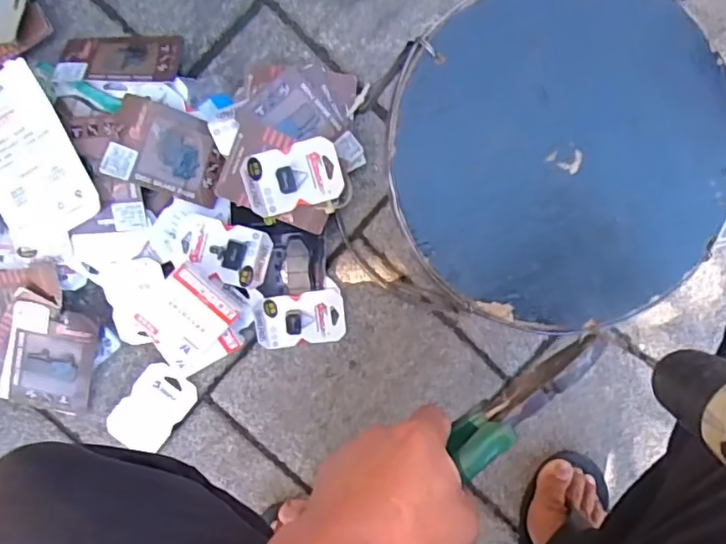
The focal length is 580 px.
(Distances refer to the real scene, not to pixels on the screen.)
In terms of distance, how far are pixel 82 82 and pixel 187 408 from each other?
14.11 inches

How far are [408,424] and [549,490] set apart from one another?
372 mm

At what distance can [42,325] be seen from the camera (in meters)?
0.595

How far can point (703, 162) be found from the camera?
0.395m

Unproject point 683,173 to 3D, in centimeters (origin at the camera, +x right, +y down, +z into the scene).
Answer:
(21.0, -6.5, 39.4)

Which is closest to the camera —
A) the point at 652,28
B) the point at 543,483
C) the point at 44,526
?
the point at 44,526

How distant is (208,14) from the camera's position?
24.38 inches

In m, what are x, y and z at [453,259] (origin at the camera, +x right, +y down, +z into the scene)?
(0.059, -0.008, 0.387)

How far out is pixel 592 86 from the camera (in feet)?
1.255

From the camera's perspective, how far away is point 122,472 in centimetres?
35.5

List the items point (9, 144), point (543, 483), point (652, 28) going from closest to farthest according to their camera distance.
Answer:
point (652, 28) → point (9, 144) → point (543, 483)

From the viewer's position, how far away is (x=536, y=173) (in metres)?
0.389

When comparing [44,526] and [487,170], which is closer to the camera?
[44,526]

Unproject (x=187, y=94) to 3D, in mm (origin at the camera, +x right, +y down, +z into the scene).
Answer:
(-179, -180, 584)

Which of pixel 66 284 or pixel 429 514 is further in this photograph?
pixel 66 284

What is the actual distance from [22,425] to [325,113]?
0.473m

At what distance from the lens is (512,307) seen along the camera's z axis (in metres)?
0.391

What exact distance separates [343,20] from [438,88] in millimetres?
315

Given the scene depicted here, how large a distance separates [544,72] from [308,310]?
35.5 centimetres

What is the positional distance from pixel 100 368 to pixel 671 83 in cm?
58.6

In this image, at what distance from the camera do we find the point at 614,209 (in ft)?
1.289

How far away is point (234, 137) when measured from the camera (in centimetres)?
59.3

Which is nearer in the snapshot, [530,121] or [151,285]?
[530,121]
